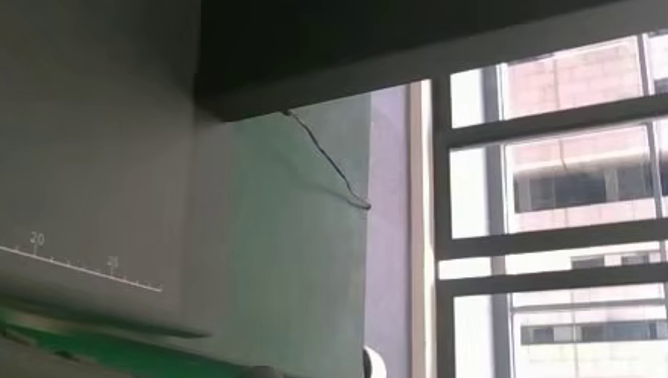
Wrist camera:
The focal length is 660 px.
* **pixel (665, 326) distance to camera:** 57.6 in.
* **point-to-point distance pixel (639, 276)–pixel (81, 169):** 58.9 in.
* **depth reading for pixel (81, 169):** 12.2 in.
